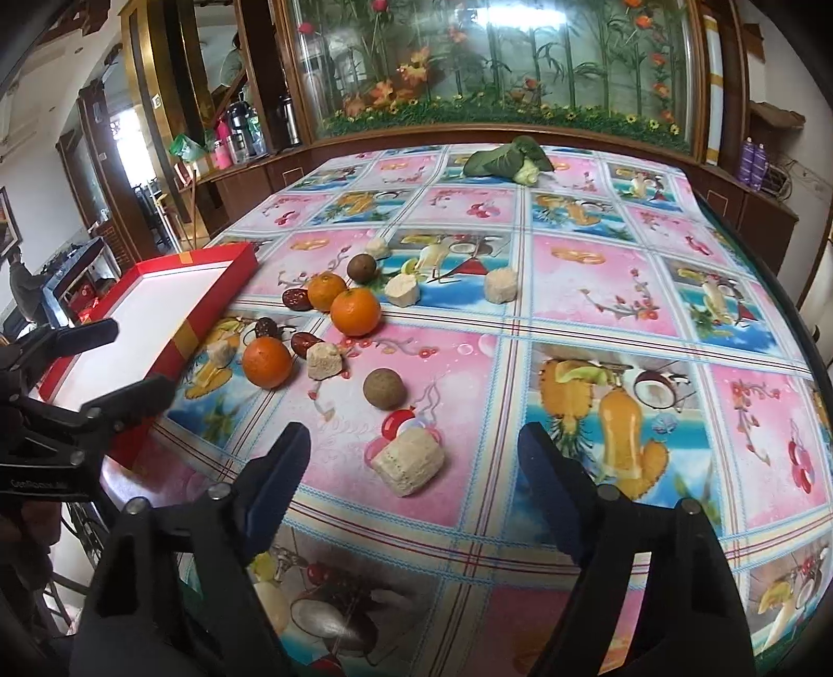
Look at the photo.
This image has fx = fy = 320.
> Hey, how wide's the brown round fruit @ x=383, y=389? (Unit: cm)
2.1
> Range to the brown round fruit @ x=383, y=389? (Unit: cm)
16.6
